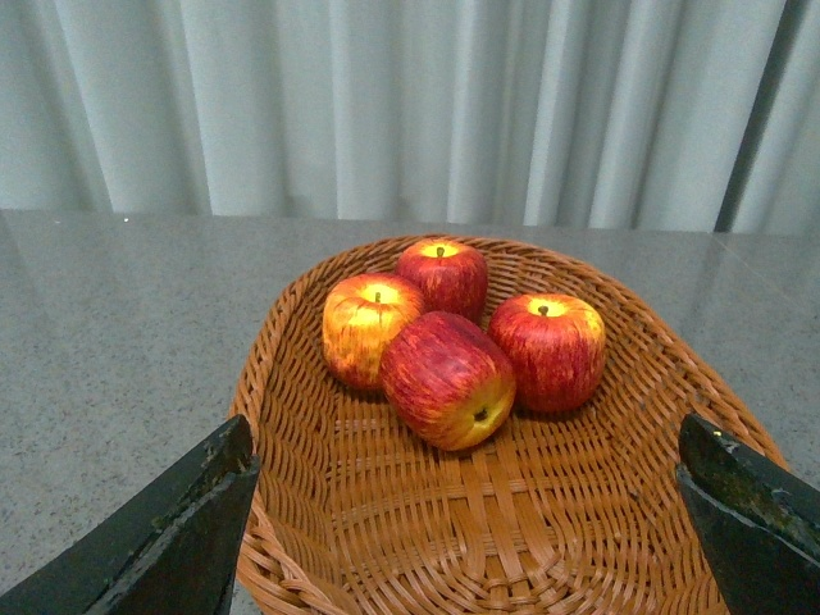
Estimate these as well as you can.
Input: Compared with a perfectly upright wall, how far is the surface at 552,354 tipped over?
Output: 23°.
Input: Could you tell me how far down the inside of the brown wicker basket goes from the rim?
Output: 55 millimetres.
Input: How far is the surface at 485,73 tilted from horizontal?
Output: 90°.
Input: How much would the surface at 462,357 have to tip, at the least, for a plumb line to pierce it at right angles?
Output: 22°.
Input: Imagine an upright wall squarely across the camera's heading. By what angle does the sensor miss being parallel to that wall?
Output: 29°.
